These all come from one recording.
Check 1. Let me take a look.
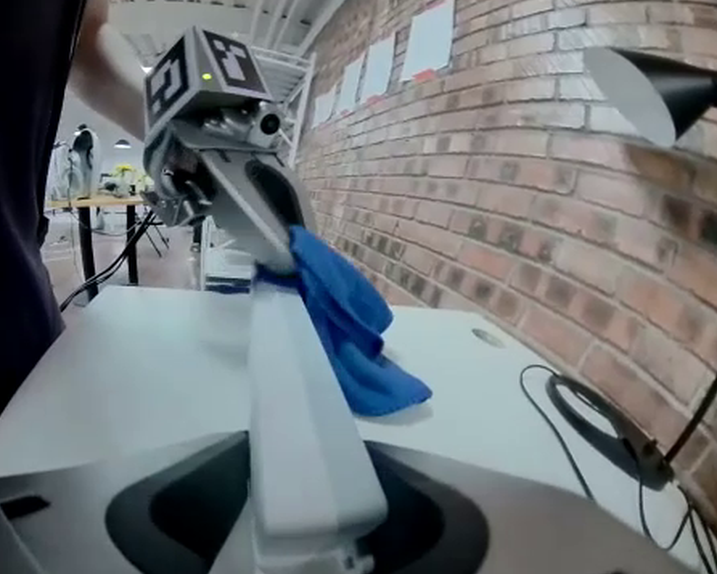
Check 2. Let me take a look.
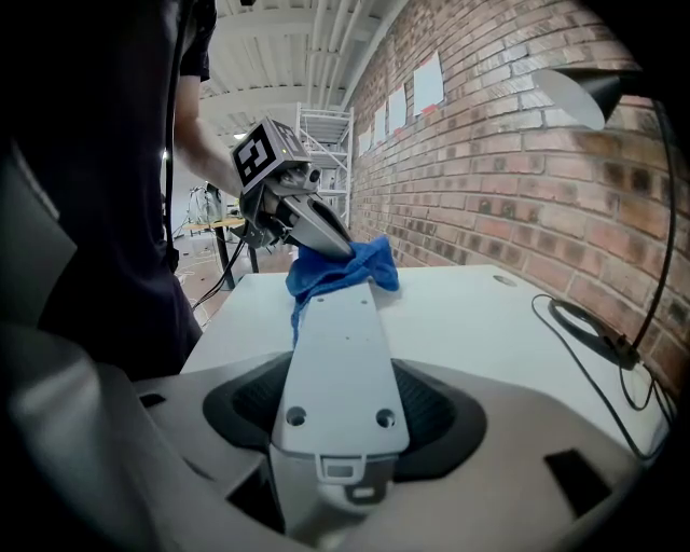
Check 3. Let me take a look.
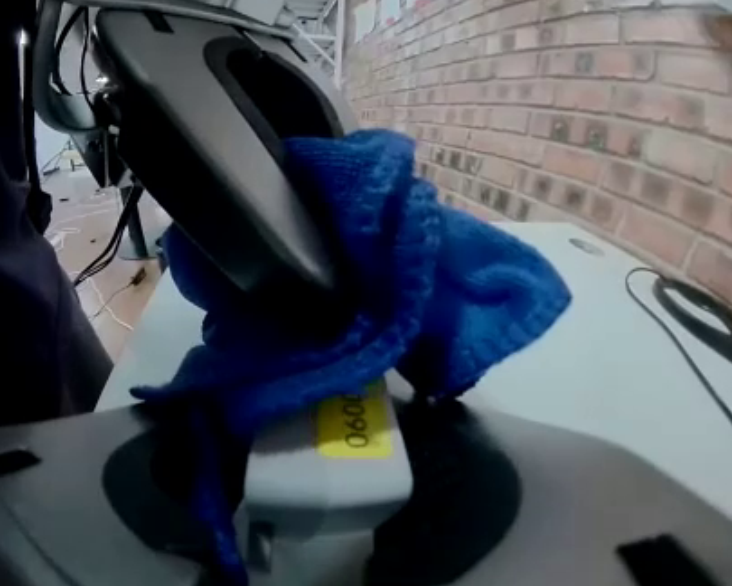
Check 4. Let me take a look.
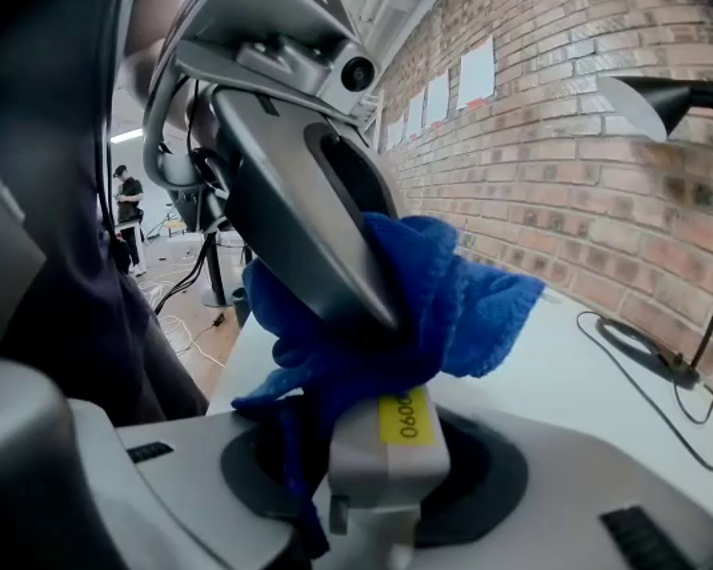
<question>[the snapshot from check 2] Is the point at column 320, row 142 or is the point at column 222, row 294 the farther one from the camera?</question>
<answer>the point at column 320, row 142</answer>
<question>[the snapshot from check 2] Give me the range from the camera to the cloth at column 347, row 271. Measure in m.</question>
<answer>Depth: 0.176 m.</answer>
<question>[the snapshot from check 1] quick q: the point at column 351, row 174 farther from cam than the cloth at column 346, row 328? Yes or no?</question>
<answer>yes</answer>
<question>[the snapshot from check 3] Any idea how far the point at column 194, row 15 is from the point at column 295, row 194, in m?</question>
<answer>That's roughly 0.091 m.</answer>
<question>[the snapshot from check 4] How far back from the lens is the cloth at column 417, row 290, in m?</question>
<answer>The depth is 0.073 m.</answer>
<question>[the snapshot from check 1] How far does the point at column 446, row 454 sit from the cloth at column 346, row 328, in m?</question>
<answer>roughly 0.107 m</answer>
